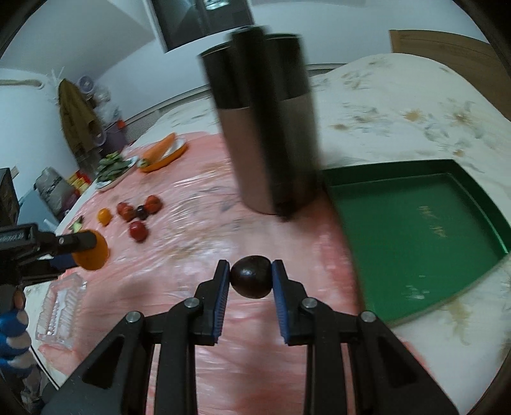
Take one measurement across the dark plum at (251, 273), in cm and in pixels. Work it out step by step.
Actual size ≈ 2.7 cm
Opposite edges: (251, 255), (251, 298)
Size in pixels = 298 − 255 = 43 px
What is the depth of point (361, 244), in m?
0.196
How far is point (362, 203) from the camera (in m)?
0.239
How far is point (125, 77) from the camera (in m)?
1.439
